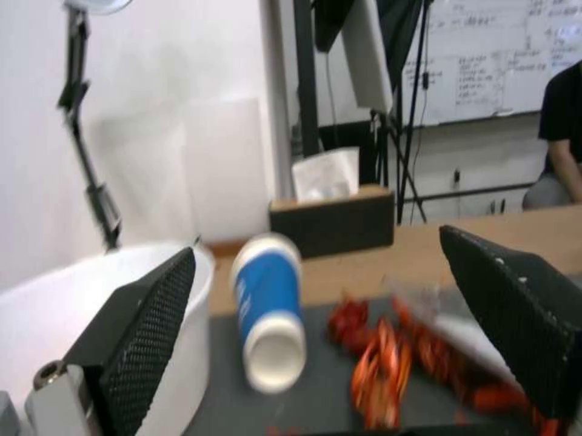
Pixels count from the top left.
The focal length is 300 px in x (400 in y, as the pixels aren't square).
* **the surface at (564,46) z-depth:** 2.22 m.
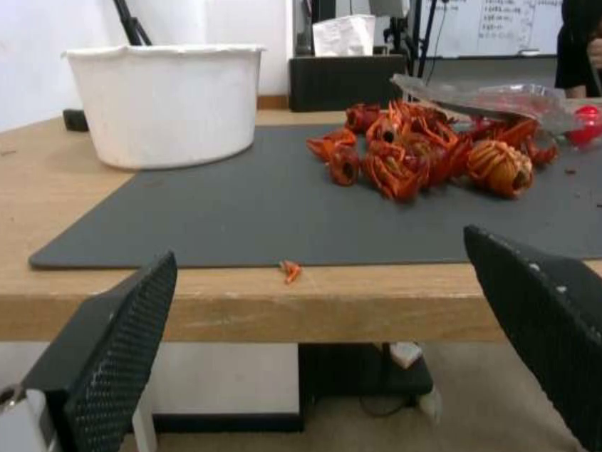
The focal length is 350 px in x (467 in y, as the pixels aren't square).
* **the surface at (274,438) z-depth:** 1.07 m.
